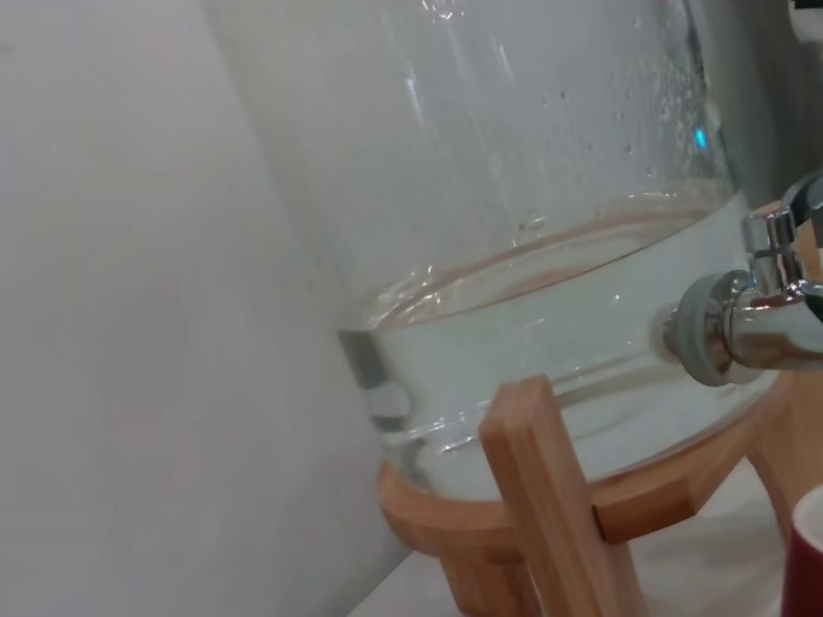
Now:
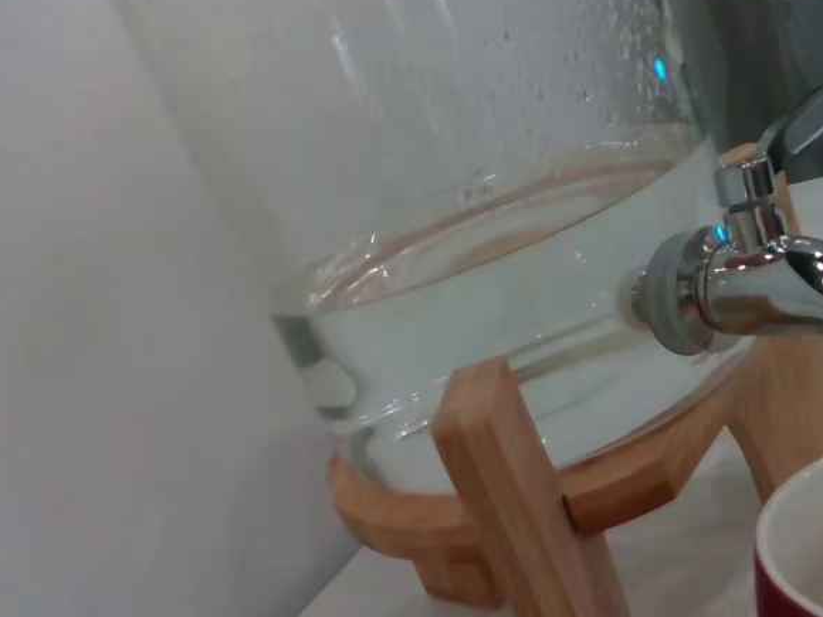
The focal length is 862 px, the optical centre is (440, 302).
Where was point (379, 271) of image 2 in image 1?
[433, 298]
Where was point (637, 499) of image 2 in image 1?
[661, 513]
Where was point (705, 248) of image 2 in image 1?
[733, 290]
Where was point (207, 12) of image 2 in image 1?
[303, 64]
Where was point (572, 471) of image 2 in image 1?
[602, 485]
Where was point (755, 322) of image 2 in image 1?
[775, 358]
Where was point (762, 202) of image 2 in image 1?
[784, 249]
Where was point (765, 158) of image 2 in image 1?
[787, 211]
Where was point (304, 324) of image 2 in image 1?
[367, 338]
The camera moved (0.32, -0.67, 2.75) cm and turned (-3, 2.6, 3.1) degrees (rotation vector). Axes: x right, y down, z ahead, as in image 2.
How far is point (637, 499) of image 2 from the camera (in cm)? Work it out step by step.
Same point in image 1: (661, 513)
Lens distortion: small
Corrected for the turn = (661, 513) rotated by (3, -2.6, -3.1) degrees = (627, 453)
Parallax in y = 453 − 499 = -46 px
Pixels from centre = 453 − 302 = 151 px
Depth = (focal length × move down − pixels from centre × move ahead) ÷ parallax = (862 × (-0.67) − 151 × 2.75) ÷ (-46) = (-577.54 − 415.25) ÷ (-46) = -992.79 ÷ (-46) = 21.6 cm
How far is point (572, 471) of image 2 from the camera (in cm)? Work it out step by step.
Same point in image 1: (602, 485)
Lens distortion: small
Corrected for the turn = (602, 485) rotated by (3, -2.6, -3.1) degrees = (569, 429)
Parallax in y = 429 − 471 = -42 px
Pixels from centre = 429 − 302 = 127 px
Depth = (focal length × move down − pixels from centre × move ahead) ÷ parallax = (862 × (-0.67) − 127 × 2.75) ÷ (-42) = (-577.54 − 349.25) ÷ (-42) = -926.79 ÷ (-42) = 22.1 cm
